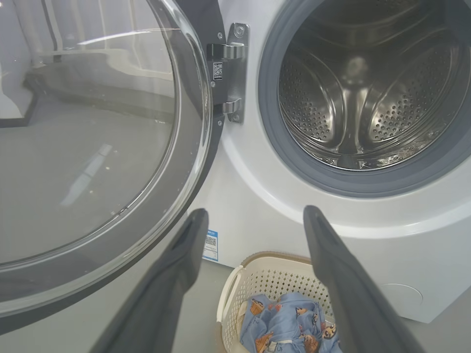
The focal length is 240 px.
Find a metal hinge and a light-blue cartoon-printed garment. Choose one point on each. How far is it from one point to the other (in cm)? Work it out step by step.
Metal hinge: pixel (226, 54), depth ≈ 30.4 cm
Light-blue cartoon-printed garment: pixel (283, 329), depth ≈ 40.8 cm
Difference across the image ≈ 42.4 cm
Depth difference = 40.8 - 30.4 = 10.4 cm
Total distance = √(difference across the image² + depth difference²) = √(42.4² + 10.4²) = 43.7 cm
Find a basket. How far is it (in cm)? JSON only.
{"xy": [274, 273], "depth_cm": 49.9}
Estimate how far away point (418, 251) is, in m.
0.41
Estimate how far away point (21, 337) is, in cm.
40.3
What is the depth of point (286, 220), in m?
0.45
